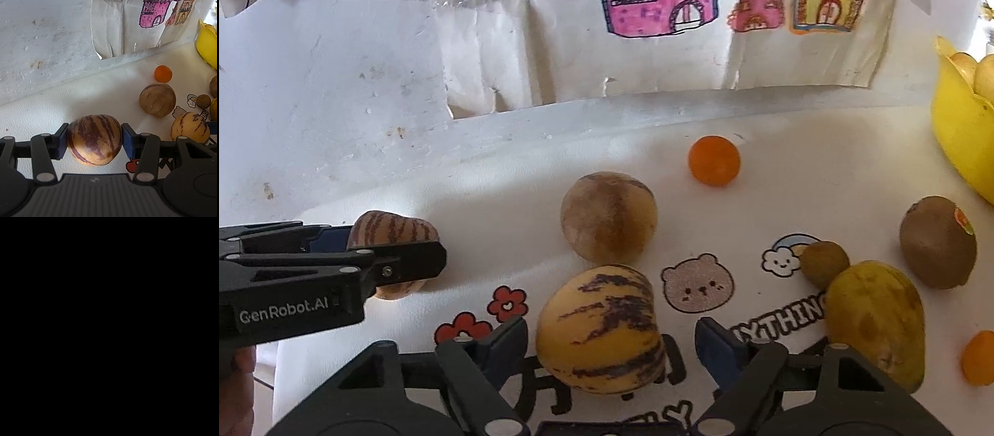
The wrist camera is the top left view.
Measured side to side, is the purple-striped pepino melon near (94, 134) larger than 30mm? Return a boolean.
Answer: true
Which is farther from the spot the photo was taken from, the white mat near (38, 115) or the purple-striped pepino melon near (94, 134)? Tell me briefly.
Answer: The white mat is further.
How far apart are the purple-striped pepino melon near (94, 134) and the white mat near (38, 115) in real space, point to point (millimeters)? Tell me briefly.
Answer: I'd say 76mm.
